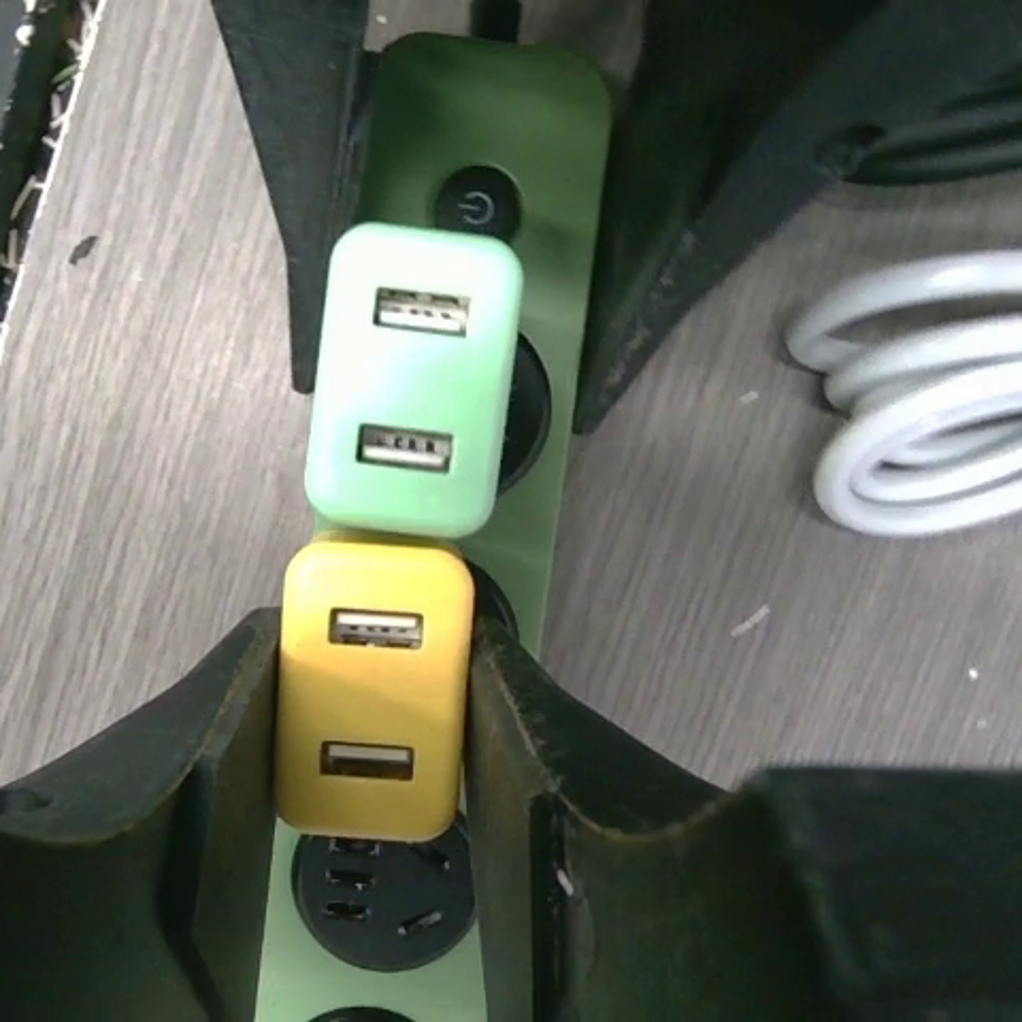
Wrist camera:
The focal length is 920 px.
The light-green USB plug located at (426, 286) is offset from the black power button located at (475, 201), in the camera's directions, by 1.1 centimetres left, 2.6 centimetres down and 4.4 centimetres back.
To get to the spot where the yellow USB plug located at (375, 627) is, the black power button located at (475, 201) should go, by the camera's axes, 1.7 centimetres left, 7.1 centimetres down and 4.1 centimetres back.
